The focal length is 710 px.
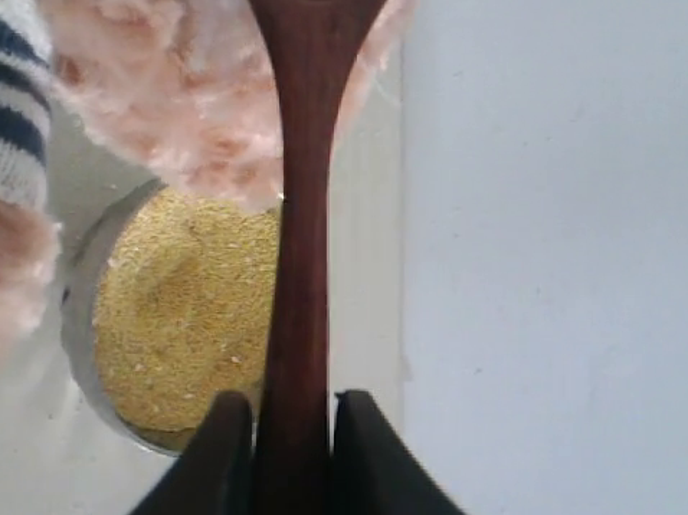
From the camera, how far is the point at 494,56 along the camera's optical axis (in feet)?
1.583

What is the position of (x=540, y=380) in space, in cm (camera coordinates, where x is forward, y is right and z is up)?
(49.0, 13.2, -8.3)

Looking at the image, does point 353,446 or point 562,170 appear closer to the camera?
point 353,446

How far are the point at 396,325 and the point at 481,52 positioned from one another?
0.209 m

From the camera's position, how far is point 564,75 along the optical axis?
1.485 ft

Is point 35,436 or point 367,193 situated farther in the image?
point 367,193

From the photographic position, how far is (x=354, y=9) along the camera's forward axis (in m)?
0.123

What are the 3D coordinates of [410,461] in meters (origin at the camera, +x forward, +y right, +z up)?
(0.095, 0.009, -0.027)

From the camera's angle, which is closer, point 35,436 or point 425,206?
point 35,436

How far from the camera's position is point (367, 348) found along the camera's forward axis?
52.9cm

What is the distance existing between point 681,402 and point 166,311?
0.302m

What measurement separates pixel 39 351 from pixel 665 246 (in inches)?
13.68

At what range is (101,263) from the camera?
11.14 inches

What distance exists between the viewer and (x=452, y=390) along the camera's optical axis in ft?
1.766

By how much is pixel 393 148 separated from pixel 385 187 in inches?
1.17

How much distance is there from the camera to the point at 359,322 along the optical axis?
51.8cm

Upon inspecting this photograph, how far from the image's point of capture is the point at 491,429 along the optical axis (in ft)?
1.703
